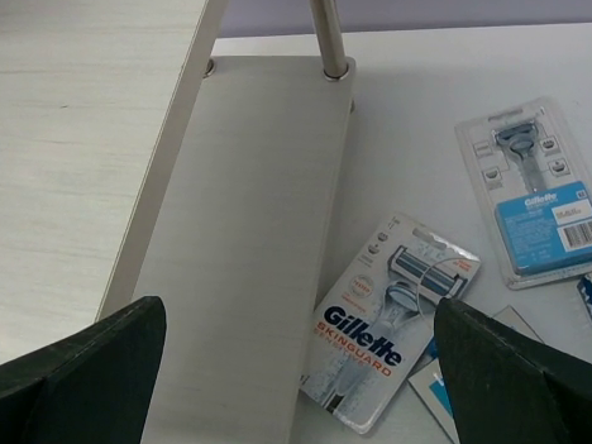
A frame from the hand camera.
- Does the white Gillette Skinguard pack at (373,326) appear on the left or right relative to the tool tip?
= right
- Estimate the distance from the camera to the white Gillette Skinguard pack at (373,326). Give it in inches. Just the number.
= 18.4
